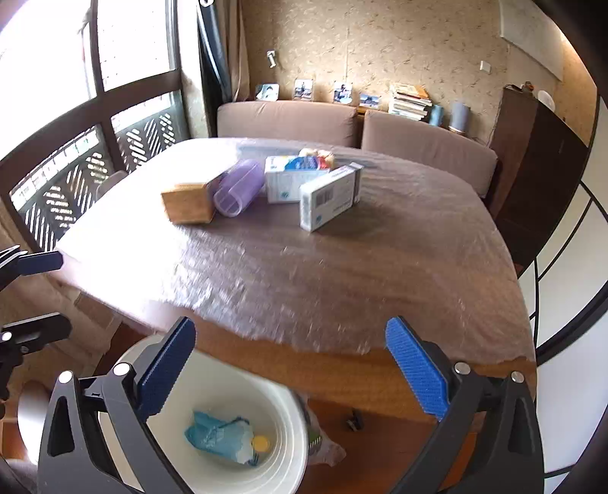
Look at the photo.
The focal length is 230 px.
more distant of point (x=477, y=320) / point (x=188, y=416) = point (x=188, y=416)
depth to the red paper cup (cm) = not found
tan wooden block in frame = YES
